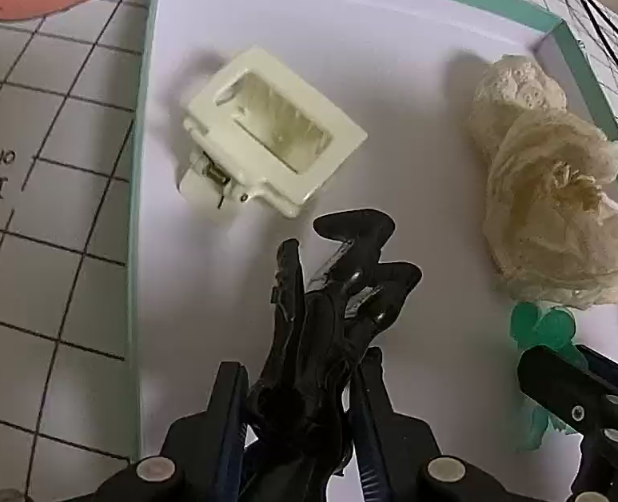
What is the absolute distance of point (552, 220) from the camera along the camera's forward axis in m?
0.176

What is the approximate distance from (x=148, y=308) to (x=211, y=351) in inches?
0.92

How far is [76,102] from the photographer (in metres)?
0.165

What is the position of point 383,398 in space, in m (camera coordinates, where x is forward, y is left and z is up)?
(0.103, -0.016, -0.032)

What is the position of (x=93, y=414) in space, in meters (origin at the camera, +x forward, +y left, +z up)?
(0.129, 0.063, -0.048)

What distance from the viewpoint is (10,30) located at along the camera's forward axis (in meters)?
0.167

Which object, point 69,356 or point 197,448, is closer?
point 197,448

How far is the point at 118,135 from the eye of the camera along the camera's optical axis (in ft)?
0.542

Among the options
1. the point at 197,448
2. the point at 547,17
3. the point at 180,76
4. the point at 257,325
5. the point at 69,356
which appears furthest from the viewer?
the point at 547,17

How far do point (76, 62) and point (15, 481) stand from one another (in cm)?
15.5

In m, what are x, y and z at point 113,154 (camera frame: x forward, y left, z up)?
(0.162, 0.069, 0.034)

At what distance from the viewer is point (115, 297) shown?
14.4cm

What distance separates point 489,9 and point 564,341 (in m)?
0.187

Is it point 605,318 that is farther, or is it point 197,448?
point 605,318

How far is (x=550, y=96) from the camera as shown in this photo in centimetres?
19.6

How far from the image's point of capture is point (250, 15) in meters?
0.203

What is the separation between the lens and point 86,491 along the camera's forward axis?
120mm

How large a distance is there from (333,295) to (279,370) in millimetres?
25

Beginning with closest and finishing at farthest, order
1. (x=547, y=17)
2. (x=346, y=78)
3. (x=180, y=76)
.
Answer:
(x=180, y=76) < (x=346, y=78) < (x=547, y=17)

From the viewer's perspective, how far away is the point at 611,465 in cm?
9.5

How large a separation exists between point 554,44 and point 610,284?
6.48 inches

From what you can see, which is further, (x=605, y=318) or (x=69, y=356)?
(x=605, y=318)

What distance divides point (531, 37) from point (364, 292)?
0.742 feet
